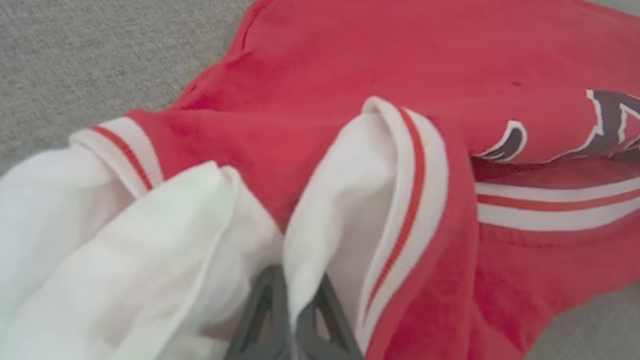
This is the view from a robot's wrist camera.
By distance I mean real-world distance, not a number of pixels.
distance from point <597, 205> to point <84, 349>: 18 centimetres.
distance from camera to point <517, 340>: 15 centimetres.
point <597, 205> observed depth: 18 centimetres.
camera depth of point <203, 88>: 14 centimetres.
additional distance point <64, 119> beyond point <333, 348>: 5 centimetres.
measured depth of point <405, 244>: 10 centimetres.
